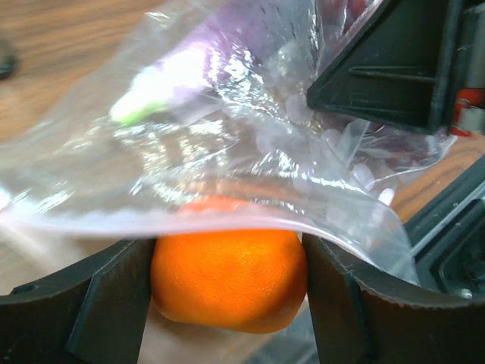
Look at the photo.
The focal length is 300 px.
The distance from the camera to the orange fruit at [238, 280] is 11.3 centimetres.
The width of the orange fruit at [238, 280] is 3.7 centimetres.
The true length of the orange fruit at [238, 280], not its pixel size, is 6.4 centimetres.
